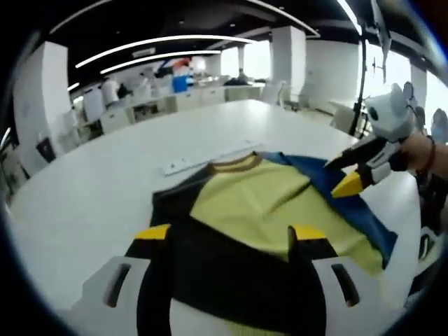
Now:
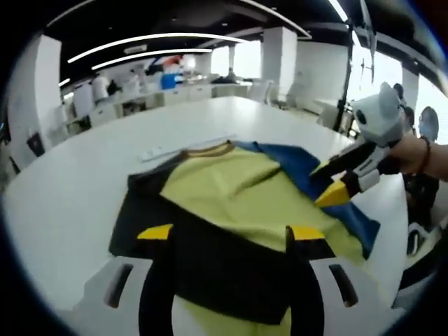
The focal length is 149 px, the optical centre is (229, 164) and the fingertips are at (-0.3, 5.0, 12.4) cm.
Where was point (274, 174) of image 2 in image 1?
[304, 189]
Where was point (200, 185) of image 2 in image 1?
[232, 204]
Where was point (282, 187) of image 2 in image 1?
[313, 202]
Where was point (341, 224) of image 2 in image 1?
[366, 238]
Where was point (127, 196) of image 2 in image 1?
[152, 215]
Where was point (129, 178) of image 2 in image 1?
[153, 195]
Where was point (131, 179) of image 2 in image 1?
[155, 197]
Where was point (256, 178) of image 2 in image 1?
[289, 194]
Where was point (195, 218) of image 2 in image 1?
[232, 241]
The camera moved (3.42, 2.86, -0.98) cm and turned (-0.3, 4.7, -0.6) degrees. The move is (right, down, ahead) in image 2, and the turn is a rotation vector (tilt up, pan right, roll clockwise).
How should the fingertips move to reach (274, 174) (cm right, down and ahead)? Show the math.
In image 1: (304, 189)
Lens distortion: too large to triangulate
Estimated depth ≈ 28.1 cm
Right of the camera ≈ 8.8 cm
Down from the camera ≈ 2.0 cm
Offset = (right, down, depth) - fingertips = (8.8, 2.0, 28.1) - (-0.3, 5.0, 12.4) = (9.1, -3.0, 15.7) cm
Between the fingers? no
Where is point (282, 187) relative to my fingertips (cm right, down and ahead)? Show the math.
In image 1: (313, 202)
Lens distortion: too large to triangulate
Estimated depth ≈ 25.2 cm
Right of the camera ≈ 9.5 cm
Down from the camera ≈ 4.1 cm
Offset = (right, down, depth) - fingertips = (9.5, 4.1, 25.2) - (-0.3, 5.0, 12.4) = (9.8, -0.9, 12.8) cm
Between the fingers? no
